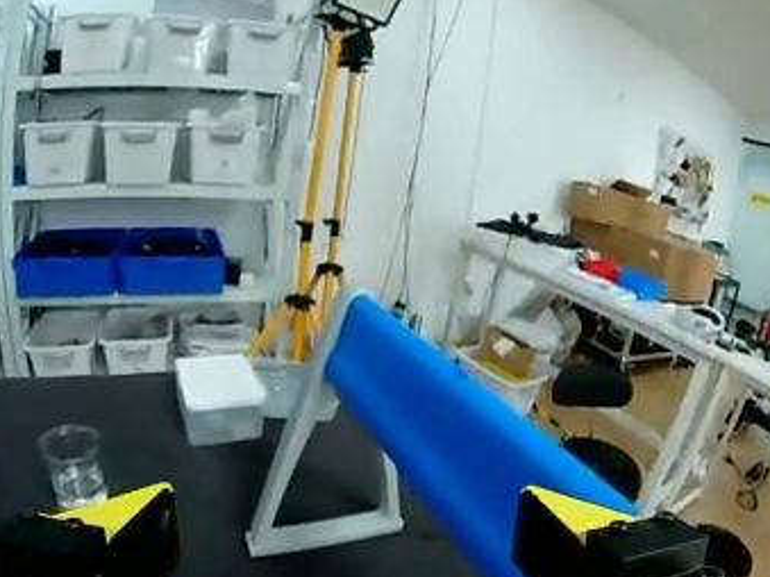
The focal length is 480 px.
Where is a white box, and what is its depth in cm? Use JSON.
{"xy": [223, 398], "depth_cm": 58.7}
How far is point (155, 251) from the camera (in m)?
1.95
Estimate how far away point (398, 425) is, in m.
0.28
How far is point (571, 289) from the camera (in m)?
1.81
